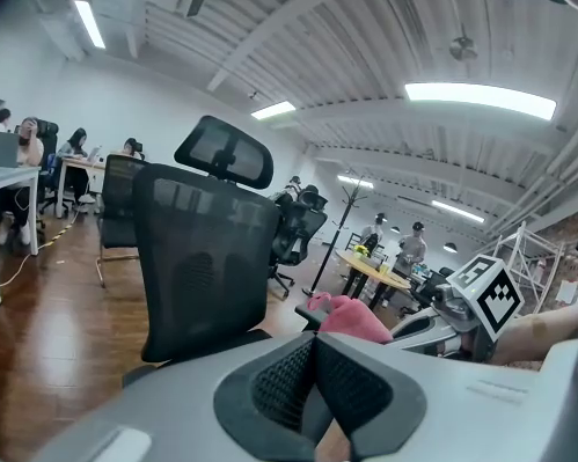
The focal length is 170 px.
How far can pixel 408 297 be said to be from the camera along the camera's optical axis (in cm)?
287.5

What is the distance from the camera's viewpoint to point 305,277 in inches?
102.83

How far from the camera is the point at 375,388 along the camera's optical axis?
0.049m

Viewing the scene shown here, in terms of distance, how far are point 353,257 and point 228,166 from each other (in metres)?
1.557

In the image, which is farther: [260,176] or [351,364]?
[260,176]

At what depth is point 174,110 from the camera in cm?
265.3

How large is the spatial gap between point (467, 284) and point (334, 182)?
485.8 centimetres

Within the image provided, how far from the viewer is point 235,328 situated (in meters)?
0.544

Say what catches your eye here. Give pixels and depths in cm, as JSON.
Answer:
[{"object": "cloth", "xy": [350, 315], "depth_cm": 19.0}, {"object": "chair", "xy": [199, 265], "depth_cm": 43.2}]

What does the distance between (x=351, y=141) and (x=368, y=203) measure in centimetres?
187.5

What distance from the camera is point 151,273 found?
340 mm

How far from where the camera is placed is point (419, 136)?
222.6 centimetres

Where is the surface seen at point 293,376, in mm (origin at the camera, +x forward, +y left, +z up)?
(74, -1, -77)

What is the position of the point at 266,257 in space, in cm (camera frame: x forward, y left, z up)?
(60.9, 7.8, -9.2)

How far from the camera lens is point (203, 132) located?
1.321 ft

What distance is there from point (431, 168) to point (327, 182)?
8.696 feet

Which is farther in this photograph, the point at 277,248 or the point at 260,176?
the point at 277,248

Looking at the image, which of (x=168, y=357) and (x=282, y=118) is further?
(x=282, y=118)
